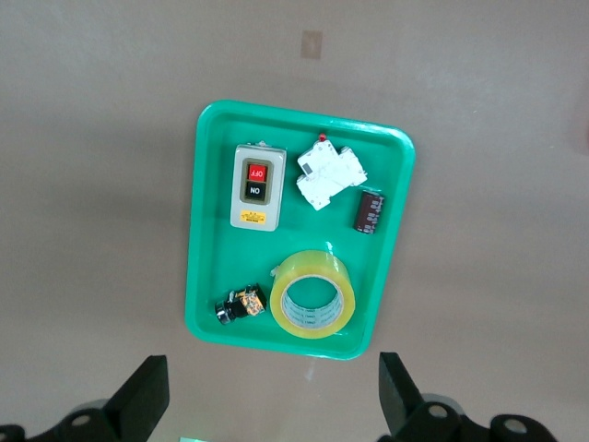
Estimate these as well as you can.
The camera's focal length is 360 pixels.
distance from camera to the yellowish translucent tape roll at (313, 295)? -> 51.8 centimeters
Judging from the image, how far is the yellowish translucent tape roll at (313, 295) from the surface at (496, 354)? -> 30.1 centimeters
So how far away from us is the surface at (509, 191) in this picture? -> 46.6 centimeters
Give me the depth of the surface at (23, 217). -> 49.4 centimeters
